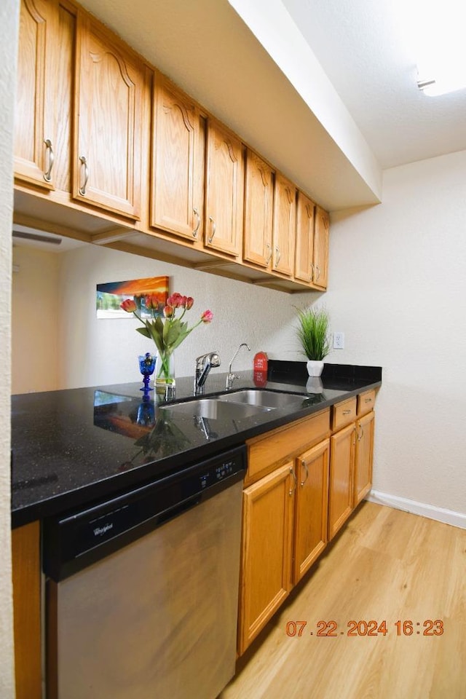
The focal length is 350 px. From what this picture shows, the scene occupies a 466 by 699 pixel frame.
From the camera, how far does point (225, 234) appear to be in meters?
1.67

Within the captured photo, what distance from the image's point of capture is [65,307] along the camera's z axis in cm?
473

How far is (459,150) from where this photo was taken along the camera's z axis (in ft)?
7.40

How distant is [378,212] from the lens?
2570mm

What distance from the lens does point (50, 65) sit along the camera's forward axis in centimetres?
98

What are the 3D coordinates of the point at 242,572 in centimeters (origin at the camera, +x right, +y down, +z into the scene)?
(3, 73, 116)

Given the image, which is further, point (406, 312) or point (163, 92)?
point (406, 312)

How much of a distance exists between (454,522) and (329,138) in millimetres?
2431

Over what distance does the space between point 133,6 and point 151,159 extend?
0.41 meters

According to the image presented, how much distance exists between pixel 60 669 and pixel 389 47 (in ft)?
7.61

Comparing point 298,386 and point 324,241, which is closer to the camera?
point 298,386

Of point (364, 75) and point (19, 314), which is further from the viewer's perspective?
point (19, 314)

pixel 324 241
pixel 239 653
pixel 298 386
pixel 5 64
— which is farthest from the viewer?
pixel 324 241

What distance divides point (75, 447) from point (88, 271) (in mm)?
3913

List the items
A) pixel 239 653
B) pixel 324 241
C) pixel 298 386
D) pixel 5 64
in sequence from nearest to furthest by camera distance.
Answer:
pixel 5 64, pixel 239 653, pixel 298 386, pixel 324 241

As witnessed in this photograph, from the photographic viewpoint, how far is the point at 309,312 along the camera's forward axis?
2826 mm

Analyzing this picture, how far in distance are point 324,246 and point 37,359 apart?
13.2 feet

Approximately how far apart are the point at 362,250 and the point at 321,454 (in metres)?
1.63

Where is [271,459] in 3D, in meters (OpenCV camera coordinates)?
(0.14, 0.41, 1.31)

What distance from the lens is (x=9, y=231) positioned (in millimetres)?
456

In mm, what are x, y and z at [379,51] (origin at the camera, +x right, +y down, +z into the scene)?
(643, -1307, 1550)

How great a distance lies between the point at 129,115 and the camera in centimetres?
119

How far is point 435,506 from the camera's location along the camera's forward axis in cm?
238
